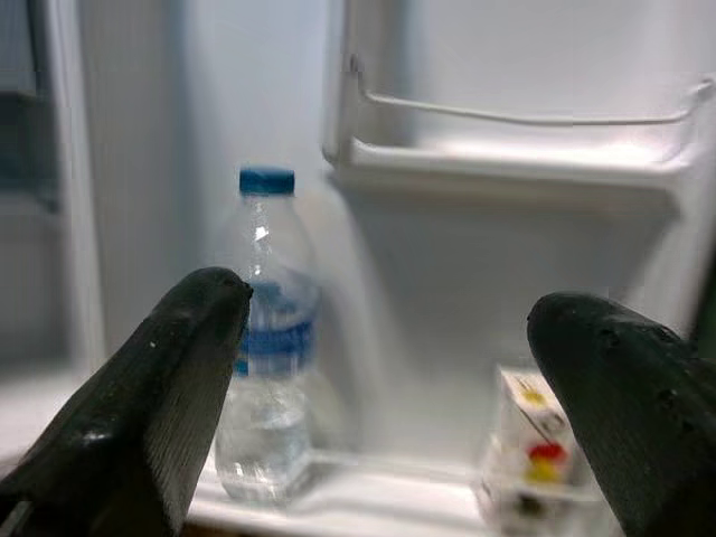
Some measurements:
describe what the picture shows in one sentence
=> Two black gripper fingers reach toward an open fridge door holding a clear plastic bottle with a blue cap and a small white box with red and yellow markings.
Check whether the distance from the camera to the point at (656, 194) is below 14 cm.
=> Nope.
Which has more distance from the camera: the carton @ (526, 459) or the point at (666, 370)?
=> carton @ (526, 459)
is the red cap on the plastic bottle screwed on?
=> The bottle's cap is on, but it's blue, not red.
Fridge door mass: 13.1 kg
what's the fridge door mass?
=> 13.1 kg
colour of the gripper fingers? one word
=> Black
